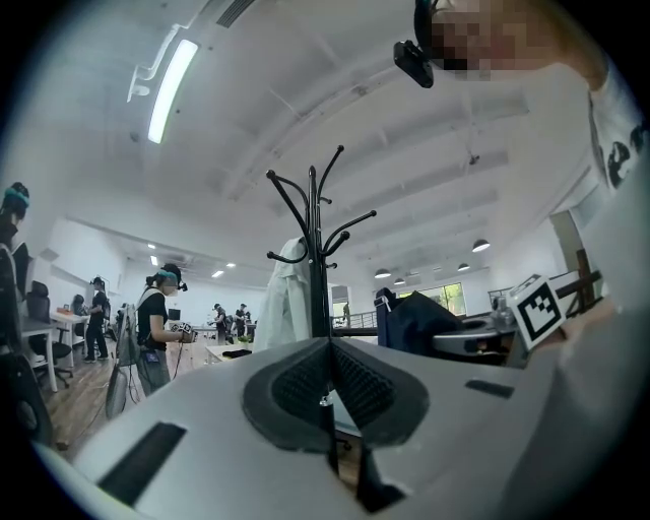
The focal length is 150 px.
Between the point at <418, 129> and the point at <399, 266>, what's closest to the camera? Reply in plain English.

In this photo, of the point at <418, 129> and the point at <399, 266>, the one closer to the camera is the point at <418, 129>.

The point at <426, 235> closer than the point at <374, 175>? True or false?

False

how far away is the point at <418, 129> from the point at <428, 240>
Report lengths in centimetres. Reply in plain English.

The distance from the point at <428, 240> to the point at <418, 129> is 343 cm.

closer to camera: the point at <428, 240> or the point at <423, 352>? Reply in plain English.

Depth-wise, of the point at <428, 240> and the point at <423, 352>, the nearer is the point at <423, 352>.

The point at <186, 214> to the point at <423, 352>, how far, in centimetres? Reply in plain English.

The actual distance between the point at <186, 214> and the point at <423, 352> is close to 324 cm.

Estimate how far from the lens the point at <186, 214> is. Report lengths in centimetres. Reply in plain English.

Relative to the camera, the point at <186, 214> sits at a depth of 202 cm.

